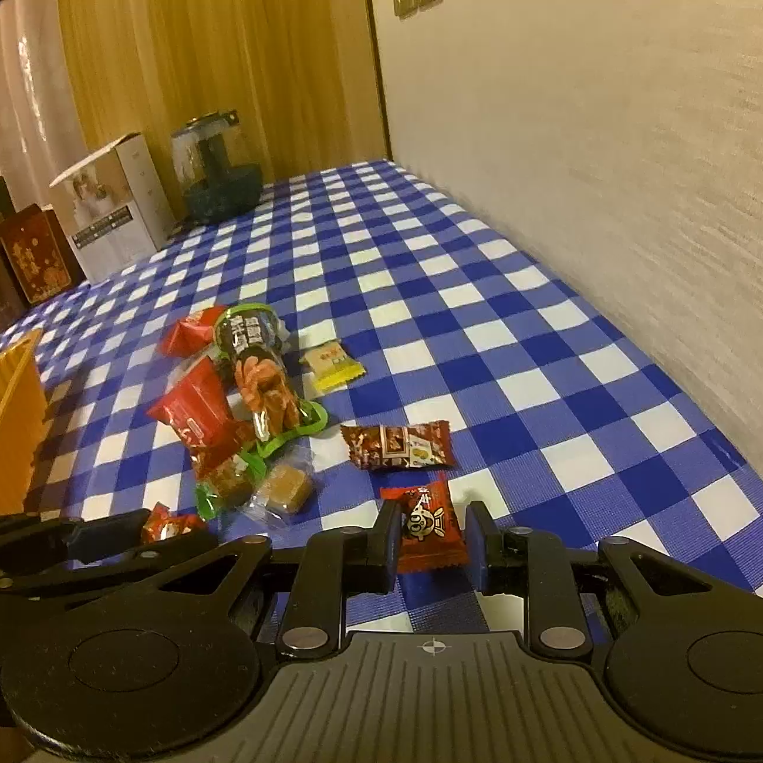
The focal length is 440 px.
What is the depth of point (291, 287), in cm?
36.9
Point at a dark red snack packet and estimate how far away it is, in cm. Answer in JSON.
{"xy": [416, 446], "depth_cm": 20.7}
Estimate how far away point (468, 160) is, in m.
0.413
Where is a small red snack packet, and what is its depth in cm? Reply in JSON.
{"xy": [432, 542], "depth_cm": 13.6}
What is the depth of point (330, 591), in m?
0.069
